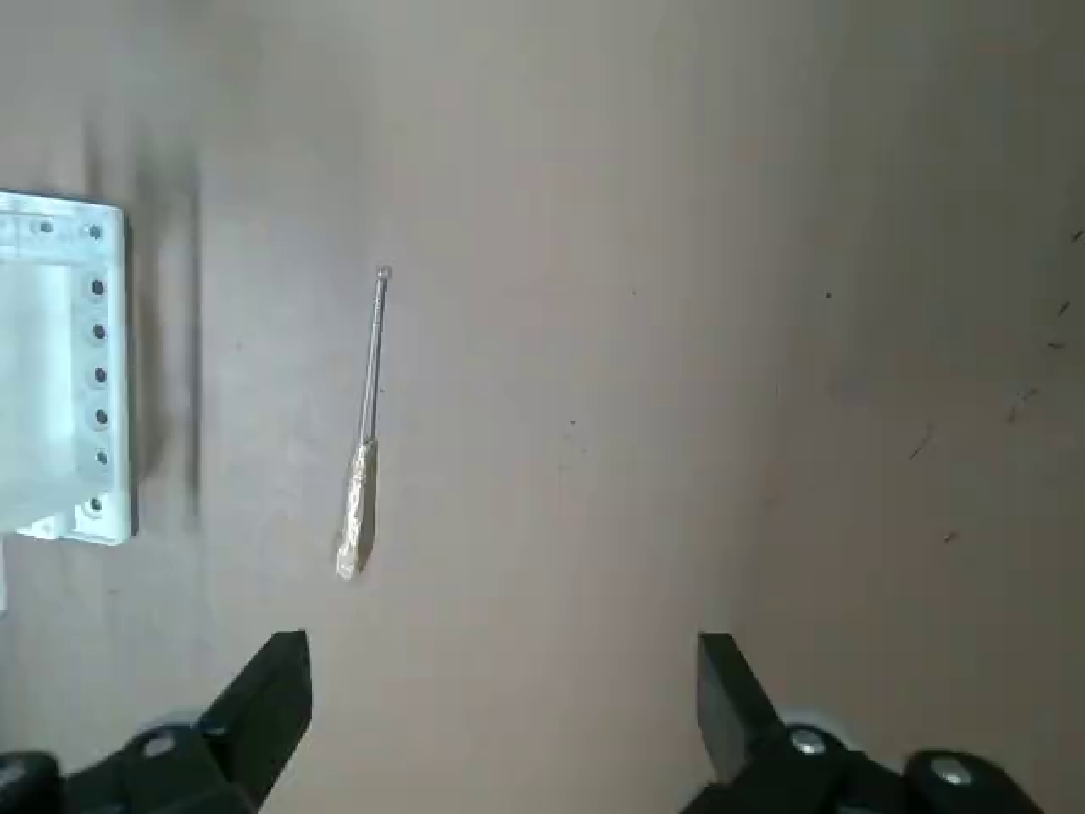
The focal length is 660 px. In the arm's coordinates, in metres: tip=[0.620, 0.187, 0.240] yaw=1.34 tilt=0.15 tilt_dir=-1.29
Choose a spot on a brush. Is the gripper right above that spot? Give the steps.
Brush: at (365, 433)
Where the gripper would land: (584, 427)
Gap right in the image ≈ -0.135 m
Gap up in the image ≈ -0.006 m
Image right, in the arm's axes = (cos(yaw), sin(yaw)) = (cos(1.34), sin(1.34)) = (0.229, 0.973)
Image up, in the arm's axes = (-sin(yaw), cos(yaw)) = (-0.973, 0.229)
Move = gap right × image right + gap up × image up = -0.135 × (0.229, 0.973) + (-0.006) × (-0.973, 0.229) = (-0.025, -0.133) m
Target = tip + move = (0.620, 0.187) + (-0.025, -0.133) = (0.595, 0.054) m
Length of the move = √((-0.025)² + (-0.133)²) = 0.135 m
Lined up (within 0.02 m)? 0.135 ≥ 0.02, so no
